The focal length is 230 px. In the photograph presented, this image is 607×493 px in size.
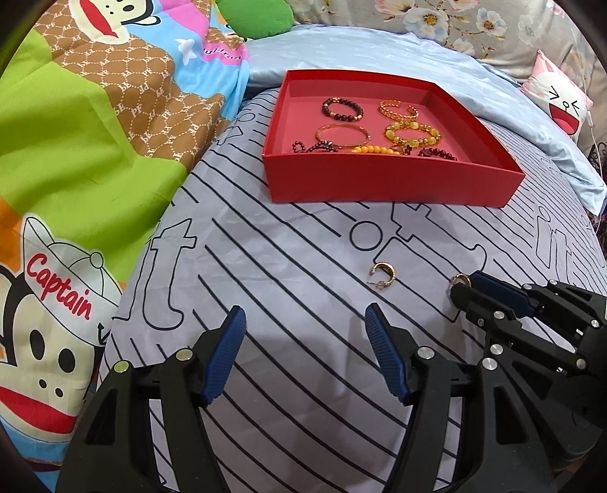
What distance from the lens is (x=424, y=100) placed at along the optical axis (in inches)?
11.75

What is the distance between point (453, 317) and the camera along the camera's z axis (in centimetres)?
13.4

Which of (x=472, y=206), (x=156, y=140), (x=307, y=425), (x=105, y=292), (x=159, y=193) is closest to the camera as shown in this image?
(x=307, y=425)

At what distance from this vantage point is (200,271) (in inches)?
6.27

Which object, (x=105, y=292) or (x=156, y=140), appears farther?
(x=156, y=140)

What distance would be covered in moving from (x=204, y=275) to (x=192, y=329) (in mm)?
40

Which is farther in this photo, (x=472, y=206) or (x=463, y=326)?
(x=472, y=206)

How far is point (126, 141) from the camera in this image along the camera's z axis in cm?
18.5

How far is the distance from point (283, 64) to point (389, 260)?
38.8 cm

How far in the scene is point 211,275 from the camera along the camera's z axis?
6.21 inches

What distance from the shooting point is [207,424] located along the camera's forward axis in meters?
0.103

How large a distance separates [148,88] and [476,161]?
0.411 metres

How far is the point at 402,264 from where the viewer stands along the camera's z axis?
158mm

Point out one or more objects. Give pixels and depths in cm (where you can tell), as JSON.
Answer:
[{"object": "light blue quilt", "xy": [379, 52], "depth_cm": 42.0}, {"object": "red tray", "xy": [379, 184], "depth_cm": 17.1}, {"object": "white cartoon pillow", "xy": [561, 102]}, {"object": "colourful monkey-print blanket", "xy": [95, 151]}]

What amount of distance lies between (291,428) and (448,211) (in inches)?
8.25

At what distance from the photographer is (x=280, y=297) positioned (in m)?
0.149

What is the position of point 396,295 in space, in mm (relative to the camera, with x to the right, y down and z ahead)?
(62, 33, 146)

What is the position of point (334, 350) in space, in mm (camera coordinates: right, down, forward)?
(18, 63, 130)
